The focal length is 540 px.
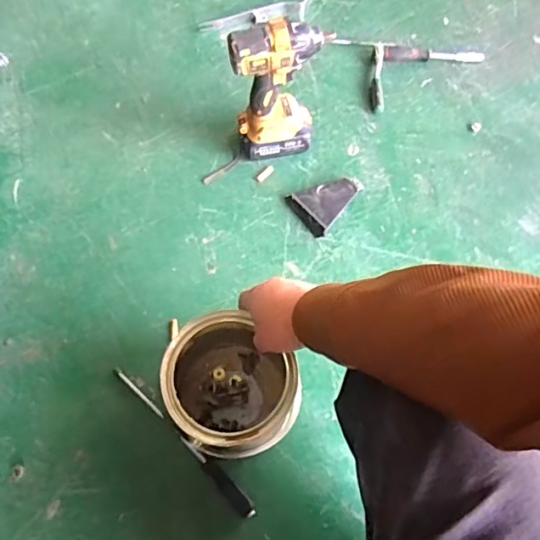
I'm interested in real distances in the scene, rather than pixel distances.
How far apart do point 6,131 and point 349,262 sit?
0.65m

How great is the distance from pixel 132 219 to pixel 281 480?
46.9 centimetres

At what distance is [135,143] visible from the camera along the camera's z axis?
0.94 meters

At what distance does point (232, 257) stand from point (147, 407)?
0.26 meters

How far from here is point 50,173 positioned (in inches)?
36.18

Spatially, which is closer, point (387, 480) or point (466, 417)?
point (466, 417)

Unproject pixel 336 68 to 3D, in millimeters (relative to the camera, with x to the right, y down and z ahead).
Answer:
(125, -378, 1011)

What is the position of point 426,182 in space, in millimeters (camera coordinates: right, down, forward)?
(268, -149, 920)

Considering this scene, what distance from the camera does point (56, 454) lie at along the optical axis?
73.7 centimetres

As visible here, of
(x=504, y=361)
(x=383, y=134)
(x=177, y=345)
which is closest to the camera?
(x=504, y=361)

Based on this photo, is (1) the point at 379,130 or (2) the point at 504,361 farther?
(1) the point at 379,130

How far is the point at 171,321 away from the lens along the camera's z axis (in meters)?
0.81

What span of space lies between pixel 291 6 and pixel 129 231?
549 mm

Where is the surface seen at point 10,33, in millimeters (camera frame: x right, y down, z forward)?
(-497, -453, 1032)

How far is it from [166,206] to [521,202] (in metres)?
0.60

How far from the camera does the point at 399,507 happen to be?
1.449ft

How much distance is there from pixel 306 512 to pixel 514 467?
0.38 meters

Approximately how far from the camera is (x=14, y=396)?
774mm

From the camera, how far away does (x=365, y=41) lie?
1.04 metres

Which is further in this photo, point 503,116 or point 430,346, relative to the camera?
point 503,116

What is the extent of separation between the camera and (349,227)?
0.88 meters

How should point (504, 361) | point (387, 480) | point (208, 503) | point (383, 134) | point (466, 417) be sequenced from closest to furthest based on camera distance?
point (504, 361), point (466, 417), point (387, 480), point (208, 503), point (383, 134)

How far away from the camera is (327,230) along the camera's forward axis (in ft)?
2.87
